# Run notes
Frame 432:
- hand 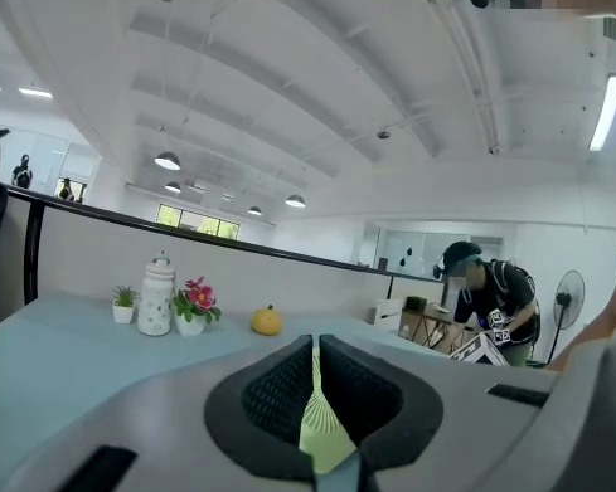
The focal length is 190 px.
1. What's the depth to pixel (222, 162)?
4.9 meters.
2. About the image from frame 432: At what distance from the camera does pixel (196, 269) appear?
0.6 meters.
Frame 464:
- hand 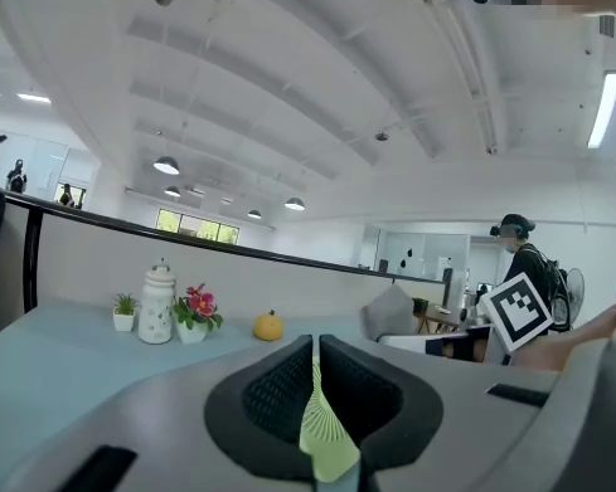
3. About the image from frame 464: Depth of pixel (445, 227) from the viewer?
4.0 meters.
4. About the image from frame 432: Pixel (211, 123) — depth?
3.5 meters.
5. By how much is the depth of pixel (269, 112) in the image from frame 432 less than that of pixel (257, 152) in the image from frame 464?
1.1 meters.
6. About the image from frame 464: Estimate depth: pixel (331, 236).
5.0 meters.
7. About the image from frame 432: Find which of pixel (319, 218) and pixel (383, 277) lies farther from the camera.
Pixel (319, 218).
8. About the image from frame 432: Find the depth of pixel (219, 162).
4.9 meters.
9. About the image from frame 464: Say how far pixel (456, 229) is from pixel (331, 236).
3.2 meters.
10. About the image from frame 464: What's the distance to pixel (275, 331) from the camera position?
0.5 meters.
